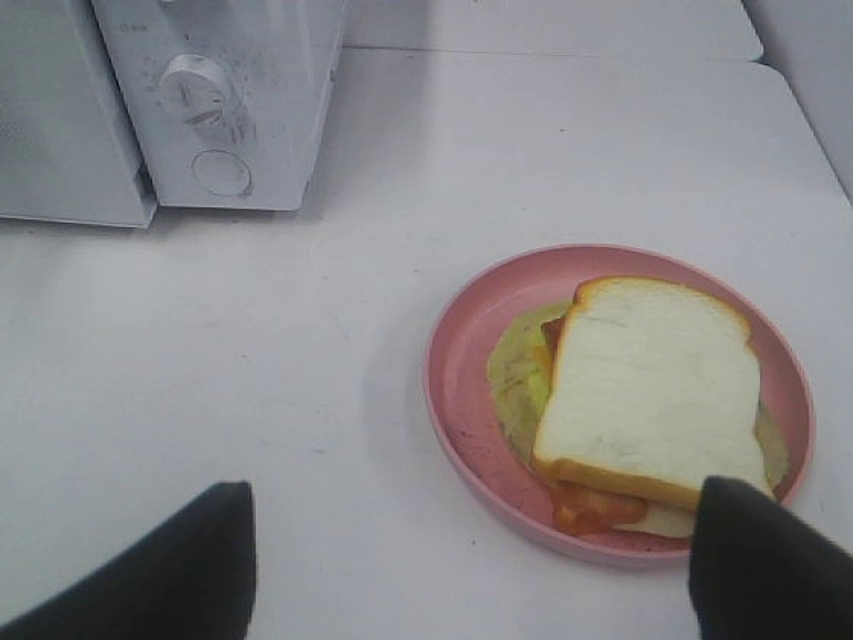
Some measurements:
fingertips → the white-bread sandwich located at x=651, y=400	27.4 centimeters
